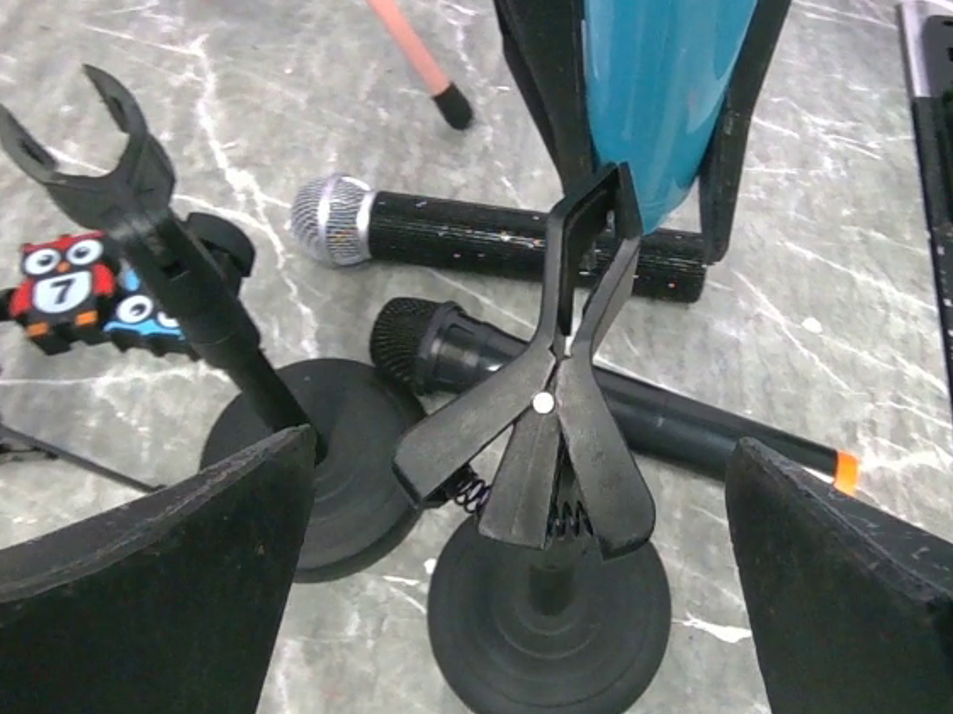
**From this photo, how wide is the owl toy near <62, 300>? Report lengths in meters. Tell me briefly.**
roughly 0.056 metres

